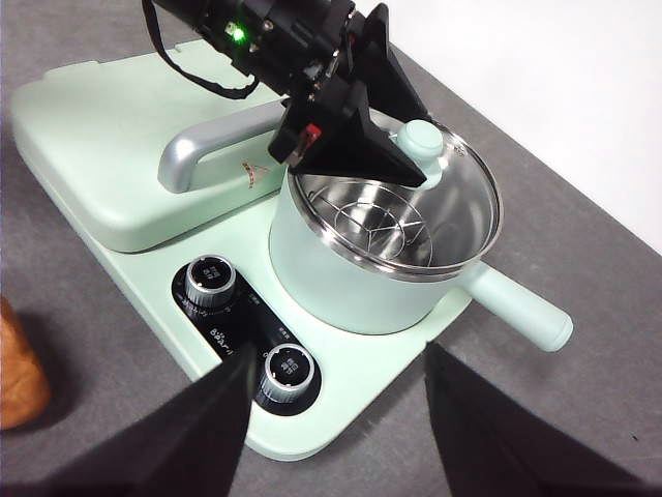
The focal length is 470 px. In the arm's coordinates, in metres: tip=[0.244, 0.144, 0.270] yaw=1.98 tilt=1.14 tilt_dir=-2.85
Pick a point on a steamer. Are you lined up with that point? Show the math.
Steamer: at (341, 269)
Spot straight below the gripper: below the picture
Offset right in the picture: about 0.032 m
Offset up in the picture: about 0.131 m
Picture right, in the arm's axes = (cos(yaw), sin(yaw)) = (cos(1.98), sin(1.98)) = (-0.398, 0.917)
Picture up, in the arm's axes = (-sin(yaw), cos(yaw)) = (-0.917, -0.398)
Move = offset right * picture right + offset up * picture up = 0.032 * (-0.398, 0.917) + 0.131 * (-0.917, -0.398) = (-0.133, -0.023) m
Goal = tip + move = (0.244, 0.144) + (-0.133, -0.023) = (0.111, 0.121) m
Length of the move = sqrt((-0.133)^2 + (-0.023)^2) = 0.135 m
Lined up (within 0.02 m)? 0.135 >= 0.02, so no
